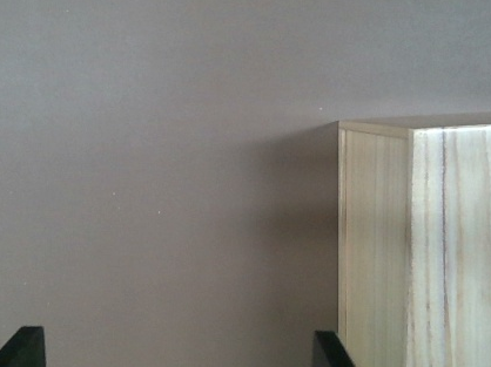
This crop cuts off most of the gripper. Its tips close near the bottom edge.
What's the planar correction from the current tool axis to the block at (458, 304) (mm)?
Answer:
Move the gripper 252 millimetres to the right and 76 millimetres down.
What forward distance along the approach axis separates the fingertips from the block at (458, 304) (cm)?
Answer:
26.7 centimetres or so.
